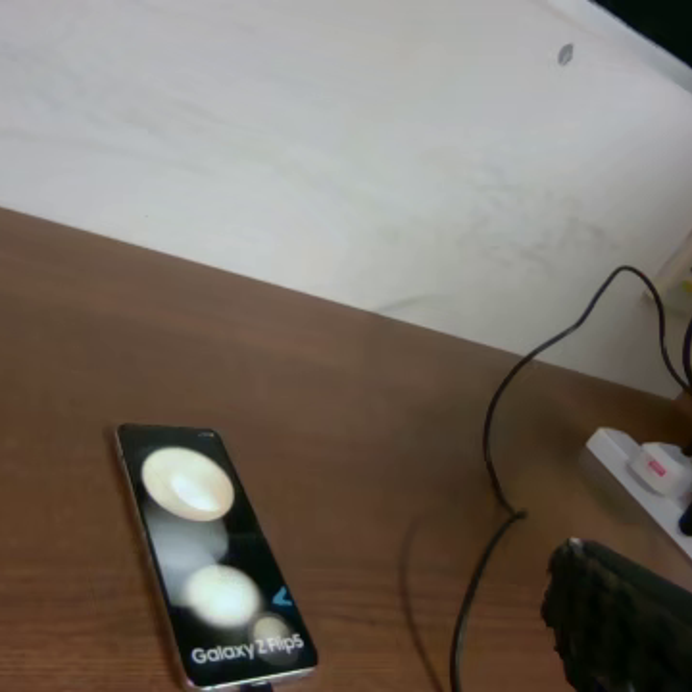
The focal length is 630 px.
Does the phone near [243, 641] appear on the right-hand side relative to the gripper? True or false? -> false
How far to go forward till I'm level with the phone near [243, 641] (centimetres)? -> I'd say 13.1 cm.
